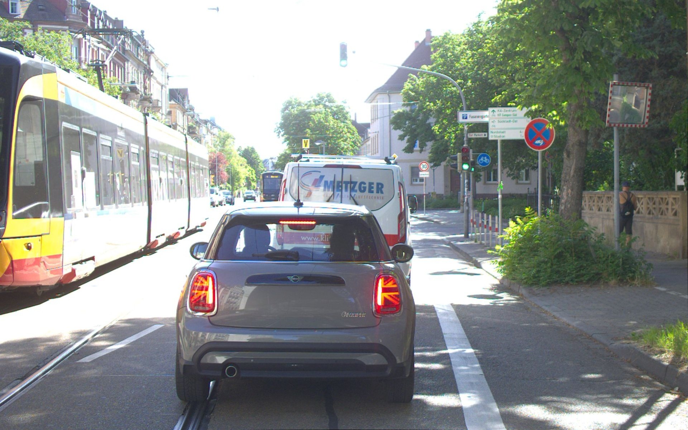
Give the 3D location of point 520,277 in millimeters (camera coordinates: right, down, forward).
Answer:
(3075, 1147, 21098)

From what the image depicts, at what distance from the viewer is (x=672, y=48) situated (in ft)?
78.5

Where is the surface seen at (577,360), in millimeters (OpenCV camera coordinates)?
(2267, 1435, 11823)

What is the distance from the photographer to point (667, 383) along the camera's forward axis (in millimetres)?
10735

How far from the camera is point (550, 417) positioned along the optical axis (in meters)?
8.67

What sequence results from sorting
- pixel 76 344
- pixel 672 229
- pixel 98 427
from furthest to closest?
pixel 672 229
pixel 76 344
pixel 98 427

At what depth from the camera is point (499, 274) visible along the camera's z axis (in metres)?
25.0

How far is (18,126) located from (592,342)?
8.77m

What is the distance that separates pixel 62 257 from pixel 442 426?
31.9ft

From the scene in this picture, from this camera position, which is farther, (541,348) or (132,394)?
(541,348)

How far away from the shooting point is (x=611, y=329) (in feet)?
46.6

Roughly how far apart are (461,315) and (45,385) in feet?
23.5

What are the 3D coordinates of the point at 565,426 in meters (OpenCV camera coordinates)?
(1.51, 1.45, 8.28)

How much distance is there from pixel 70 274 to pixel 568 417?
10041 mm

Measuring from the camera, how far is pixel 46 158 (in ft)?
55.1

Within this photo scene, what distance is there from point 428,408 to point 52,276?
350 inches

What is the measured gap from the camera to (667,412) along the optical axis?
29.9ft

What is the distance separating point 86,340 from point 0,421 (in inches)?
179

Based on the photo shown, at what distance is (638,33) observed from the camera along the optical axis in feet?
76.5

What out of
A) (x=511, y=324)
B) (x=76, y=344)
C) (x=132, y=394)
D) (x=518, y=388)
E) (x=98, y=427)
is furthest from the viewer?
(x=511, y=324)

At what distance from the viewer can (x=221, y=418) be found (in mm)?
8424

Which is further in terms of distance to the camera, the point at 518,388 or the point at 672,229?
the point at 672,229

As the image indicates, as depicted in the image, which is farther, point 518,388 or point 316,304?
point 518,388
